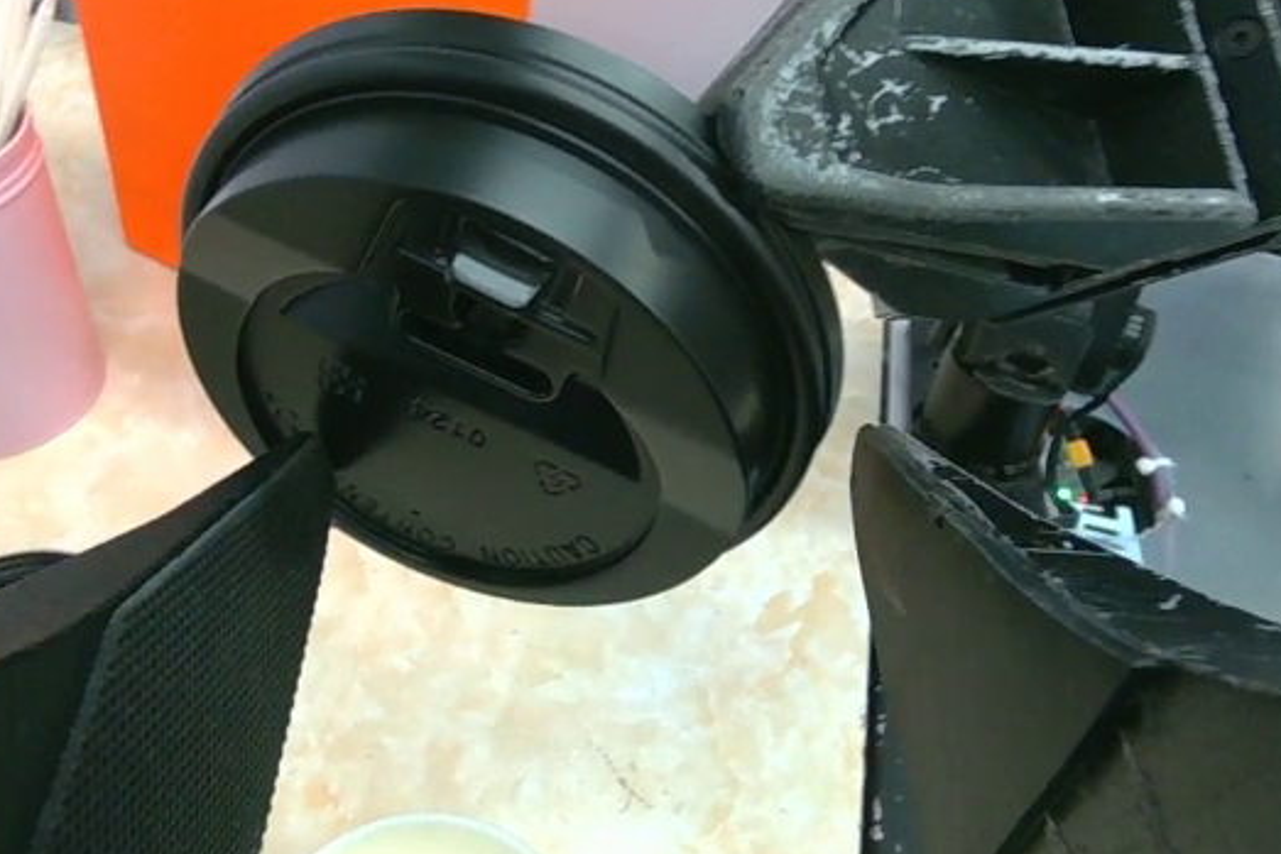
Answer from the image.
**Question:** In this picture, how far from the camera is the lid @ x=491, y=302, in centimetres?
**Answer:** 11.1 cm.

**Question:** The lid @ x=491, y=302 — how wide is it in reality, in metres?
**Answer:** 0.079 m.

